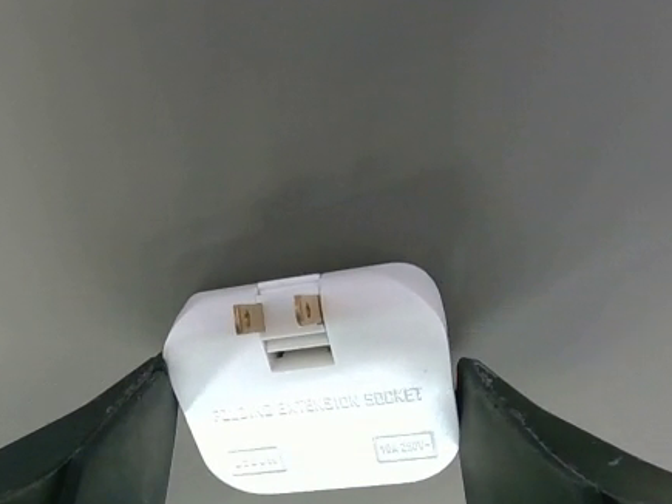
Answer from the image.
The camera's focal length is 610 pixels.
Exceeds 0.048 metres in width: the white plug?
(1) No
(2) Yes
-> 2
